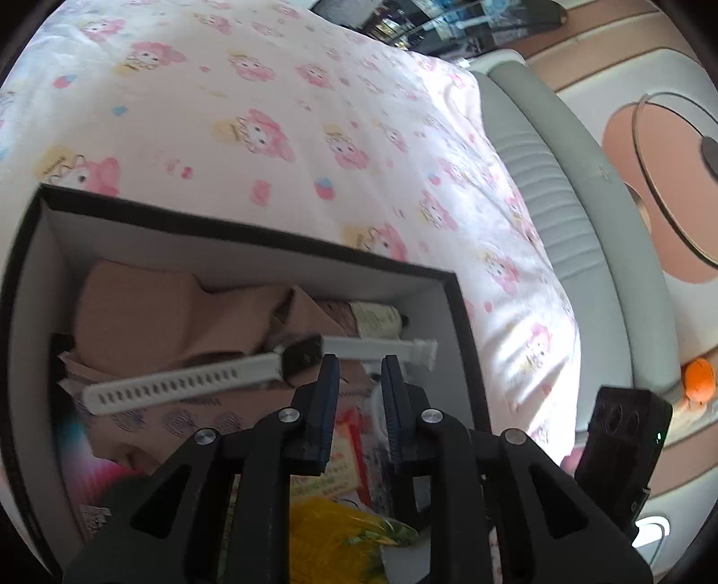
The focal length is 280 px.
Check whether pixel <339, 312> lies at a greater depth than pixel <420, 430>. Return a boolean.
True
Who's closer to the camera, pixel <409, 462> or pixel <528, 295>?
Pixel <409, 462>.
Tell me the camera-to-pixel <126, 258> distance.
It's roughly 109 mm from the lens.
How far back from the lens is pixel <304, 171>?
Around 297 mm.
